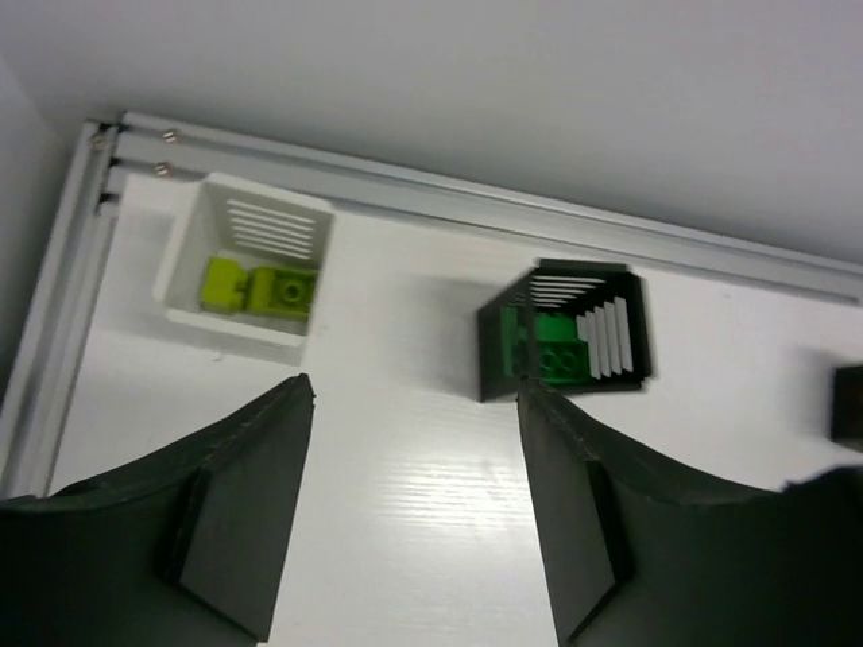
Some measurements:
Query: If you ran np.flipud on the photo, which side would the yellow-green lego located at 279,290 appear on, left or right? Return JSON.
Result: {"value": "left"}
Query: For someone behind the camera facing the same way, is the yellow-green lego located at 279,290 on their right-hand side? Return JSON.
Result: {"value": "no"}
